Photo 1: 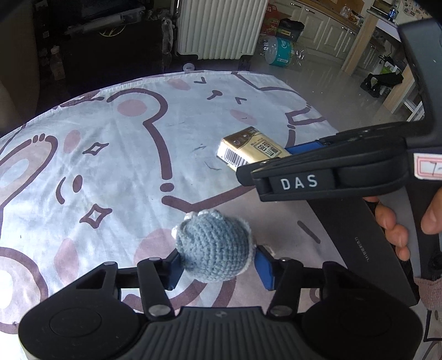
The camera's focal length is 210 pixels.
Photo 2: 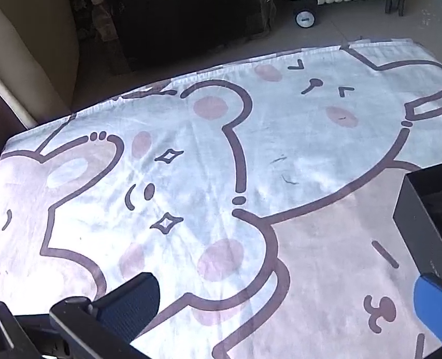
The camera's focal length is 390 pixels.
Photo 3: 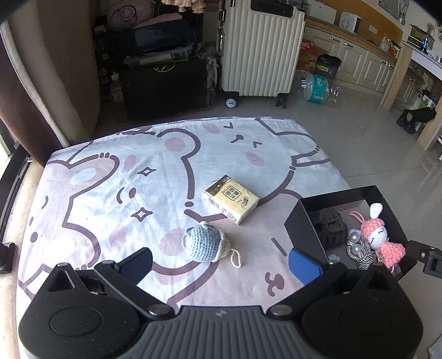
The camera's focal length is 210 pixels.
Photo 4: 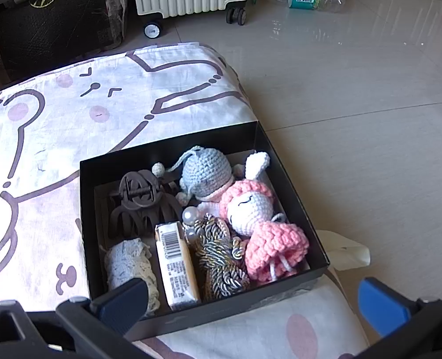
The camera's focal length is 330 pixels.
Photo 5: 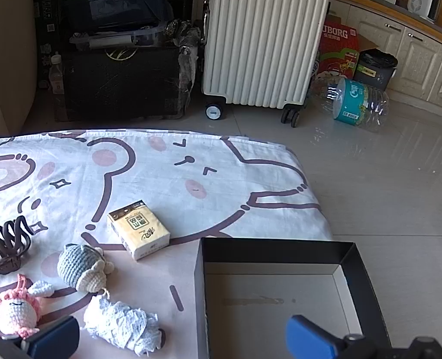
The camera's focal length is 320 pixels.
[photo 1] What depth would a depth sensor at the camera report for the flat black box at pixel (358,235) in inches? The depth of the flat black box at pixel (358,235) is 6.8 in.
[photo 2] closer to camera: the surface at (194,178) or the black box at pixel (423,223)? Looking at the surface at (194,178) and the black box at pixel (423,223), what sits nearer the lens is the black box at pixel (423,223).
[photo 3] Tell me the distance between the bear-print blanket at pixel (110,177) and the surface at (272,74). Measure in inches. distance from the bear-print blanket at pixel (110,177) to the surface at (272,74) is roughly 32.6 in
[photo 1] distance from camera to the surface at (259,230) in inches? From the lens, the surface at (259,230) is about 8.1 in away.
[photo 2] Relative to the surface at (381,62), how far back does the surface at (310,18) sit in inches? From the viewpoint, the surface at (310,18) is farther than the surface at (381,62) by approximately 15.9 in.
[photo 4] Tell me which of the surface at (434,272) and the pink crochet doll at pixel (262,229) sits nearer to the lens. Of the surface at (434,272) and the pink crochet doll at pixel (262,229), the one in front from the camera's view is the pink crochet doll at pixel (262,229).
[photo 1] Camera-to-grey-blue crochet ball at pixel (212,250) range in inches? The distance between the lens and the grey-blue crochet ball at pixel (212,250) is 4.9 in.
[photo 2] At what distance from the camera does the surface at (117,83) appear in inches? The picture puts the surface at (117,83) at a depth of 35.8 in.
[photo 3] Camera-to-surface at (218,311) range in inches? The distance from the camera to the surface at (218,311) is 2.4 in.
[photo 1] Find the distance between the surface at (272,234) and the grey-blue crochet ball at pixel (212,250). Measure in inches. The vector from the surface at (272,234) to the grey-blue crochet ball at pixel (212,250) has a length of 3.9 in.
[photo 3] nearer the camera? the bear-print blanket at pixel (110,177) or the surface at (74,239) Checking the bear-print blanket at pixel (110,177) against the surface at (74,239), the one with less depth is the surface at (74,239).
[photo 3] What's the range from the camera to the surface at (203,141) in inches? The distance from the camera to the surface at (203,141) is 17.8 in.
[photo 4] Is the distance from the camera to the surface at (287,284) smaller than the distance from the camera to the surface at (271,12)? Yes
